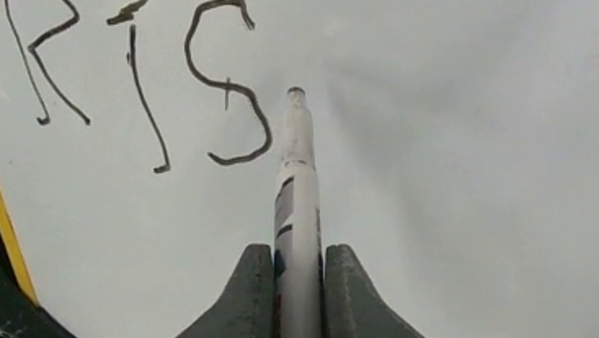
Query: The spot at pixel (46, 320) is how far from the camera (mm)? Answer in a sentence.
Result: The distance between the camera and the spot at pixel (46, 320) comes out to 298 millimetres.
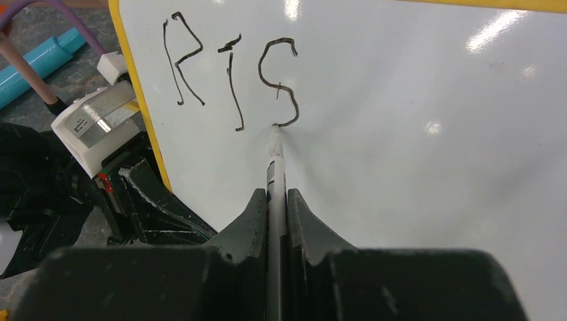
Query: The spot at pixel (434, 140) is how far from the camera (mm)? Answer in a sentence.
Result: The distance between the camera and the spot at pixel (434, 140) comes out to 156 millimetres.
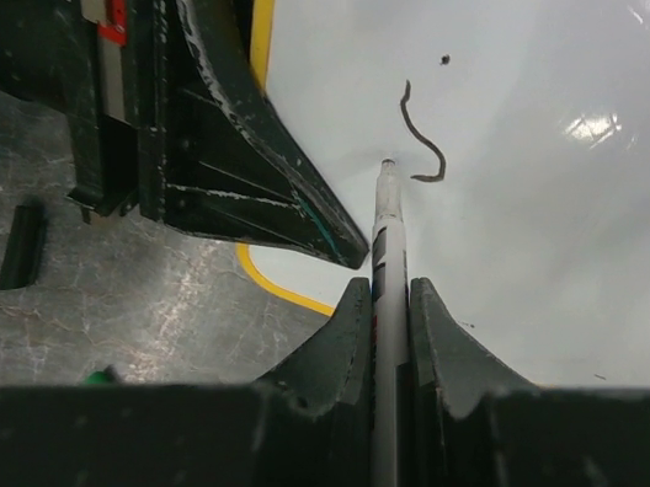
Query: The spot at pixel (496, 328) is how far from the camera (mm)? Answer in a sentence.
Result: The distance between the camera and the spot at pixel (496, 328) comes out to 226 millimetres.
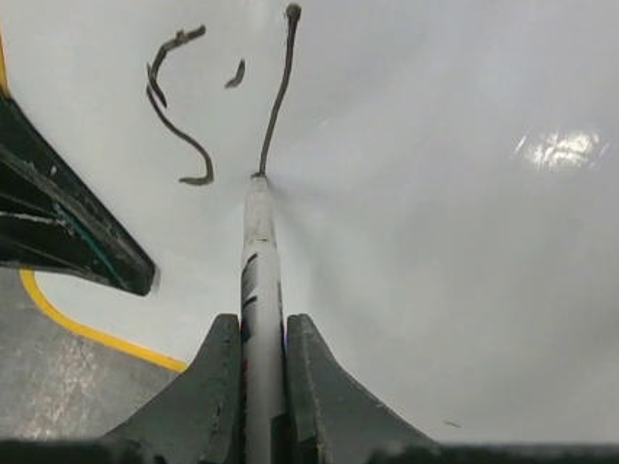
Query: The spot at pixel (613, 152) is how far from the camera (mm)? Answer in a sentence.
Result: The distance between the camera and the spot at pixel (613, 152) comes out to 150 millimetres.
